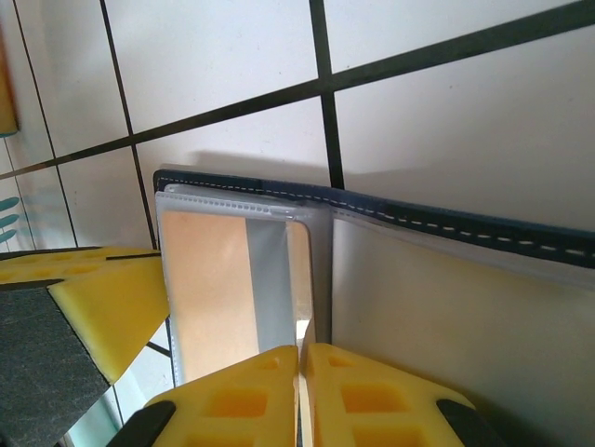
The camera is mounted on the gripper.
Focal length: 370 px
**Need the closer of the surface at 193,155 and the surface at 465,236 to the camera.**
The surface at 465,236 is nearer.

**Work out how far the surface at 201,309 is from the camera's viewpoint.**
Approximately 0.118 m.

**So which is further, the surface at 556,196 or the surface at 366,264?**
The surface at 366,264 is farther.

